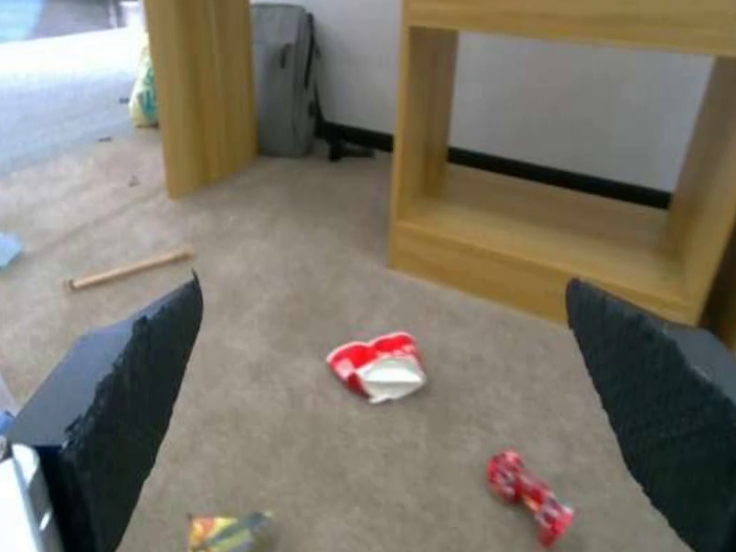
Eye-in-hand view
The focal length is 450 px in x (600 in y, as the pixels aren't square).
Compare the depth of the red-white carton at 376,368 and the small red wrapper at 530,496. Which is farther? The red-white carton
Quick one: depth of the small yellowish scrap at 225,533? Around 48.7 centimetres
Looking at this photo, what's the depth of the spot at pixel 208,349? Around 78.9 centimetres
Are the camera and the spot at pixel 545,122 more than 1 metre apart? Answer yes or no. Yes
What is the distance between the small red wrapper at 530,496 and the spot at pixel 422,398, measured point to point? Around 21.1 centimetres
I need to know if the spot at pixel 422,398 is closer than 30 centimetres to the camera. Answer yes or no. No
